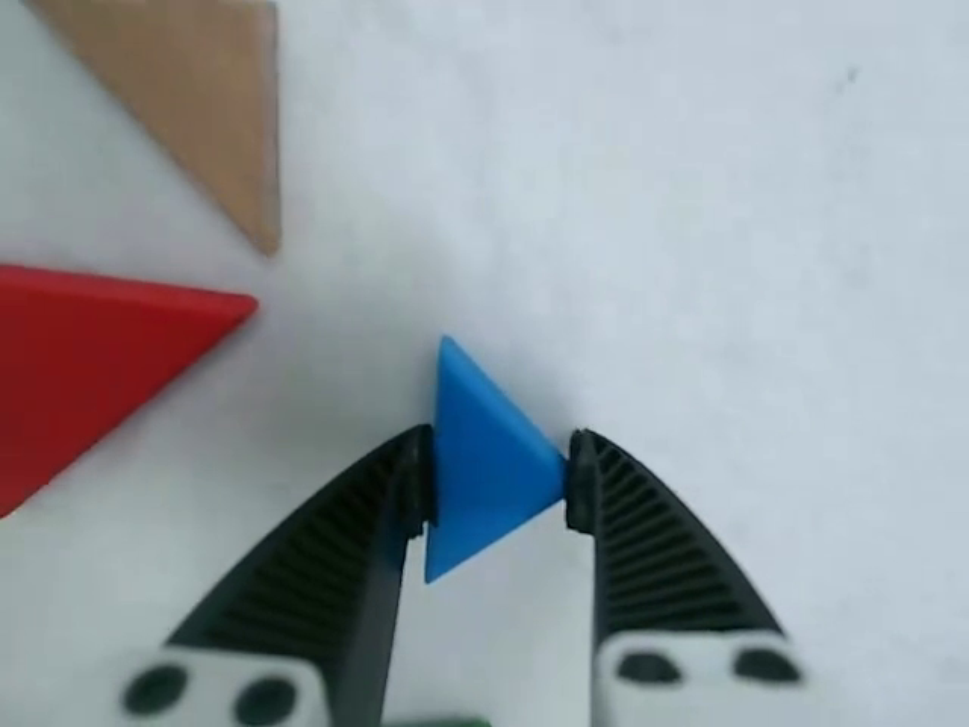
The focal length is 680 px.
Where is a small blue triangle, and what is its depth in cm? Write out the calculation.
Location: (482, 474)
Opposite edges: (433, 459), (566, 467)
Apparent size = sqrt((566 - 433)^2 + (467 - 459)^2) = 133 px
Real size ≈ 2.3 cm
Distance from the camera = focal length * real size / apparent size = 680 * 2.3 / 133 = 11.8 cm
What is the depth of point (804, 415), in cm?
11.3
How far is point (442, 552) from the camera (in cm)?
12.4
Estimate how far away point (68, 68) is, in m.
0.097
